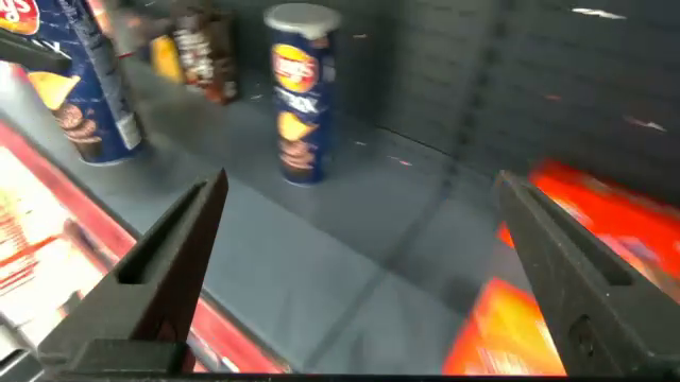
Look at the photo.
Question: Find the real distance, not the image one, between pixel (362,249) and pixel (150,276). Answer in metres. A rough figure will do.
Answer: 0.32 metres

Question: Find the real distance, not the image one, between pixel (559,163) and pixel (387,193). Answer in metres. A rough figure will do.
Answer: 0.19 metres

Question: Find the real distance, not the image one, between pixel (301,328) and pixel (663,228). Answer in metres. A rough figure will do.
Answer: 0.33 metres

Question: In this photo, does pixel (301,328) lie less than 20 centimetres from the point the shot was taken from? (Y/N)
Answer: N

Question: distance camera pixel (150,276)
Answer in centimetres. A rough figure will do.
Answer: 8 centimetres

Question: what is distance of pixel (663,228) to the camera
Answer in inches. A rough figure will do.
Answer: 12 inches

